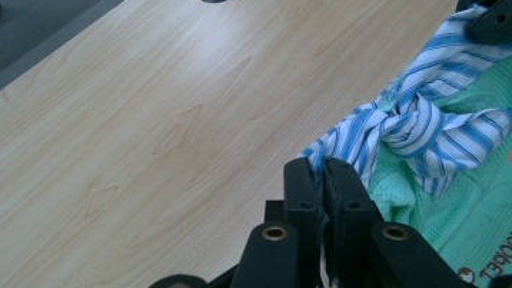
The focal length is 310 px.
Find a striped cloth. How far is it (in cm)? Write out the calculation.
Pixel: (444, 141)
Opposite edges: (401, 74), (481, 162)
Apparent size = sqrt((481 - 401)**2 + (162 - 74)**2) = 119 px
Actual size ~ 4.4 cm
Depth = focal length * actual size / apparent size = 310 * 4.4 / 119 = 11.5 cm
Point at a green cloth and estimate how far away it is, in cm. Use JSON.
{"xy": [502, 227], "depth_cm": 21.4}
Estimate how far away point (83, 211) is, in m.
0.245
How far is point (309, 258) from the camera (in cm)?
7.9
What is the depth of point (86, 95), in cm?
30.0
